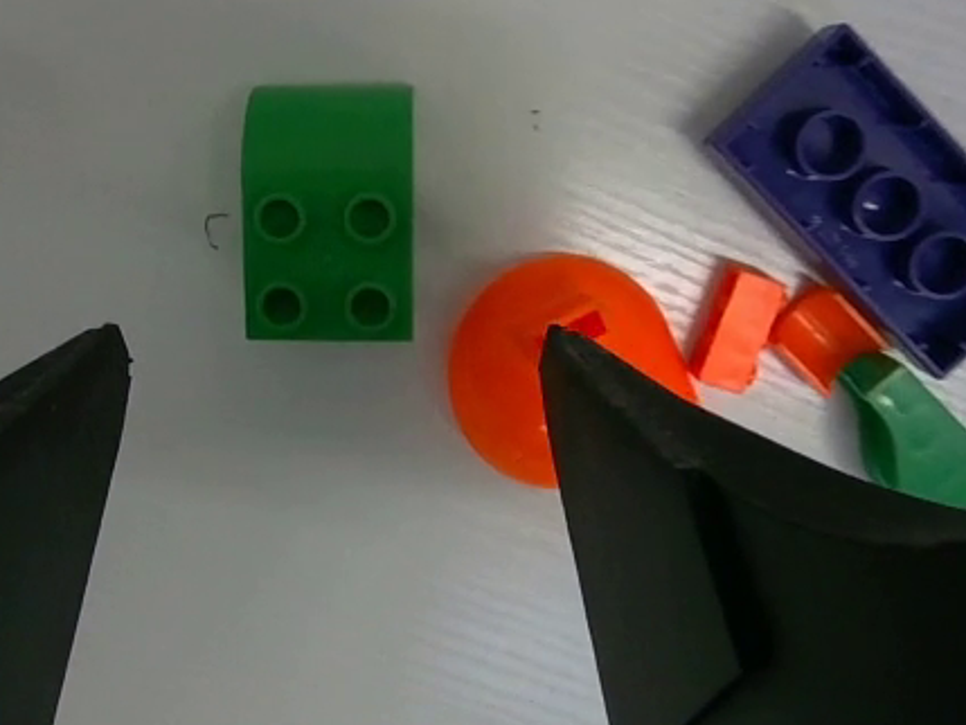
1. If I drew a straight line from the green lego seen at x=325, y=147 to the blue lego seen at x=836, y=140, how long would it be?
[A] 5 cm
[B] 10 cm
[C] 19 cm
B
2. From this photo, how wide is the green lego seen at x=325, y=147?
[A] 6 cm
[B] 3 cm
B
3. Guess how far the green lego seen at x=325, y=147 is from the lens.
[A] 149 cm
[B] 71 cm
[C] 16 cm
[D] 34 cm
C
4. What is the depth value of the blue lego seen at x=836, y=140?
[A] 7 cm
[B] 36 cm
[C] 16 cm
C
